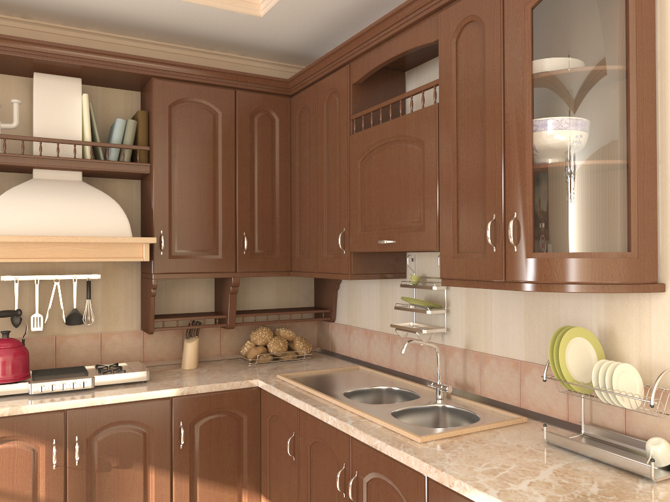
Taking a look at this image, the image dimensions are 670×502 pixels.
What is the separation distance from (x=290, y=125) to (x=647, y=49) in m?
1.84

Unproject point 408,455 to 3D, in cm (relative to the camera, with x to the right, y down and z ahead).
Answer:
(21, 57, 163)

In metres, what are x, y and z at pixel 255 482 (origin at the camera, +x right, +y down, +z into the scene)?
(-0.36, 1.05, 2.61)

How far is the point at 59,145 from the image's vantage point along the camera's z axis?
262 cm

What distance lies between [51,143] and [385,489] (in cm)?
205

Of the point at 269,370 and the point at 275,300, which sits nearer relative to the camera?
the point at 269,370

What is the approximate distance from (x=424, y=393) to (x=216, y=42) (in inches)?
79.6

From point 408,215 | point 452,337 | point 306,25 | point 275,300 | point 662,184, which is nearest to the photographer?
point 662,184

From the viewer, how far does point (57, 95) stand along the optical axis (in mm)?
2621

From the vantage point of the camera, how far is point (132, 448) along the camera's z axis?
2.37 meters

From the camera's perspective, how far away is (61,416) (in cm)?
224

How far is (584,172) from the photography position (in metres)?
1.58

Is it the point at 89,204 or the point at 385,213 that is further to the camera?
the point at 89,204

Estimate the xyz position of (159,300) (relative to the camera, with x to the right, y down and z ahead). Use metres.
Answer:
(-0.91, 0.26, 3.01)

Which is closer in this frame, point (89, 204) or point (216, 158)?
point (89, 204)

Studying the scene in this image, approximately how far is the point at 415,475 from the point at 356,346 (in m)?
1.43

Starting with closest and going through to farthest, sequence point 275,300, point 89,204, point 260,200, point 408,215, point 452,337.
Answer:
point 408,215 → point 452,337 → point 89,204 → point 260,200 → point 275,300

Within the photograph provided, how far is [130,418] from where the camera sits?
2.36m

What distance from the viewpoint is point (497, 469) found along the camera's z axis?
59.5 inches

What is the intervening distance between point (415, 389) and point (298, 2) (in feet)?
5.68

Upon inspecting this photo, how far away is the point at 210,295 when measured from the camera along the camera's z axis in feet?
10.3

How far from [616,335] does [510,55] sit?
889 millimetres

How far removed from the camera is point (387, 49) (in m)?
2.28
